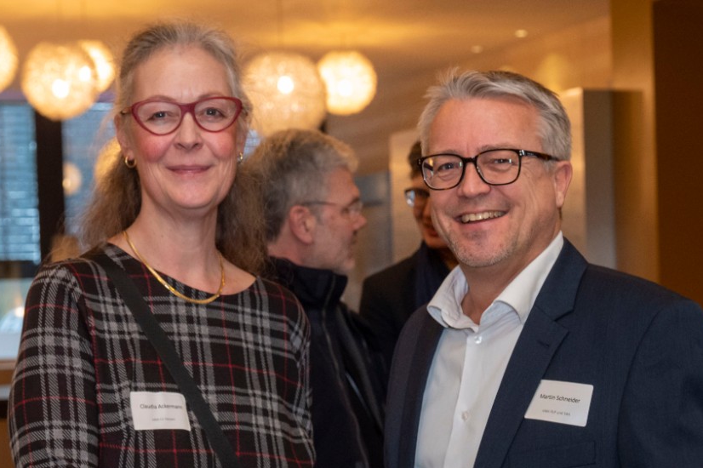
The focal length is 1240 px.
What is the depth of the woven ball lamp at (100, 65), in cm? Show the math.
Edges: (83, 40), (105, 91)
Real span ≈ 31.7 cm
Span in pixels = √((105 − 83)² + (91 − 40)²) = 56 px
Depth = focal length × real span / span in pixels = 1240 × 31.7 / 56 = 701.9 cm
